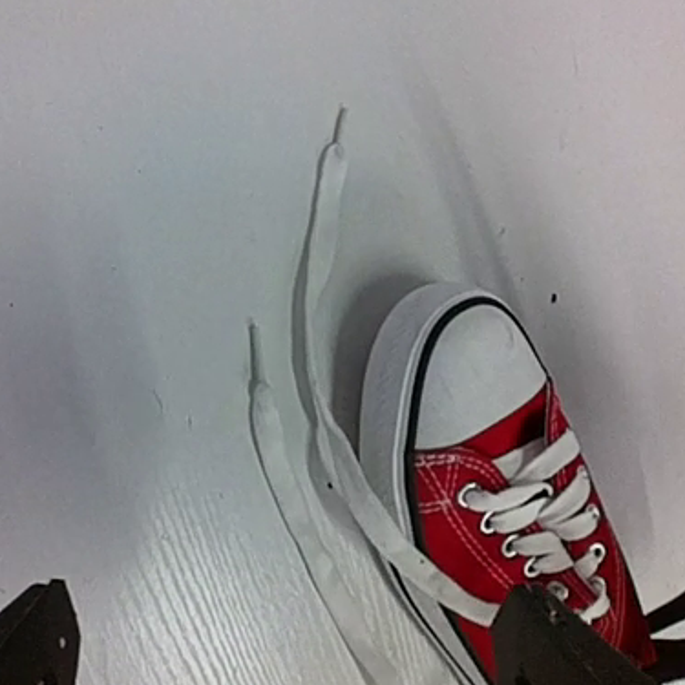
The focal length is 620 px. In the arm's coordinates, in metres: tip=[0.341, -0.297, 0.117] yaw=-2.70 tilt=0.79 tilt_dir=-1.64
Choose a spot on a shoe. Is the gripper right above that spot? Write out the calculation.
Shoe: pixel (468, 452)
Where the gripper would land: (141, 527)
Gap right in the image ≈ 0.103 m
Gap up in the image ≈ 0.026 m
Image right, in the arm's axes = (cos(yaw), sin(yaw)) = (cos(-2.70), sin(-2.70)) = (-0.904, -0.427)
Image up, in the arm's axes = (-sin(yaw), cos(yaw)) = (0.427, -0.904)
Move = gap right · image right + gap up · image up = 0.103 · (-0.904, -0.427) + 0.026 · (0.427, -0.904) = (-0.082, -0.067) m
New position = tip + move = (0.341, -0.297) + (-0.082, -0.067) = (0.259, -0.364) m
Distance to move = √((-0.082)² + (-0.067)²) = 0.106 m
Lined up (within 0.02 m)? 0.106 ≥ 0.02, so no
